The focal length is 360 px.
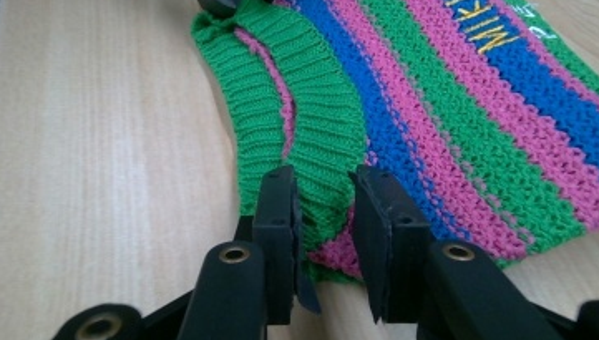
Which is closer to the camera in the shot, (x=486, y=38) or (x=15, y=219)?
(x=15, y=219)

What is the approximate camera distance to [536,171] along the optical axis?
0.332 feet

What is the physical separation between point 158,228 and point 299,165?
51 mm

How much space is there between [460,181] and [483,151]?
1.3cm

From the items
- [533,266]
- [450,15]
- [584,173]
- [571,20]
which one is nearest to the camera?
[584,173]

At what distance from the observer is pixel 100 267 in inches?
4.31

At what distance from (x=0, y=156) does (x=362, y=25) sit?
149 millimetres

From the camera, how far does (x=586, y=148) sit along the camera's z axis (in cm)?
10.1

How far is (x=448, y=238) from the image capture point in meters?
0.098

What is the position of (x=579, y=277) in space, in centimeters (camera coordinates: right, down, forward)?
(9.3, 3.6, 12.0)

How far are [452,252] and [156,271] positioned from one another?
8.5cm

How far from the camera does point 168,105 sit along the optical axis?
140 mm

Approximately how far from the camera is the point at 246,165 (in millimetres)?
113

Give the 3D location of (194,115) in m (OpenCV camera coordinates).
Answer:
(-0.040, -0.021, 0.139)

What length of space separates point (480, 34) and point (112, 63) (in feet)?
0.495

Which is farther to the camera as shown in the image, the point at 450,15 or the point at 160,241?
the point at 450,15

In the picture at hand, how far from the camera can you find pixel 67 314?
0.336ft

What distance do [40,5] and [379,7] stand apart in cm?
15.5

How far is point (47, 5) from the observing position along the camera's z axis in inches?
6.47

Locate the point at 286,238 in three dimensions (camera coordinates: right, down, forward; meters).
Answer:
(-0.003, 0.013, 0.070)

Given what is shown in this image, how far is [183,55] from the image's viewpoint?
153mm

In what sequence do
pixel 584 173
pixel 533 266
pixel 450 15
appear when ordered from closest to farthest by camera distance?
pixel 584 173, pixel 533 266, pixel 450 15
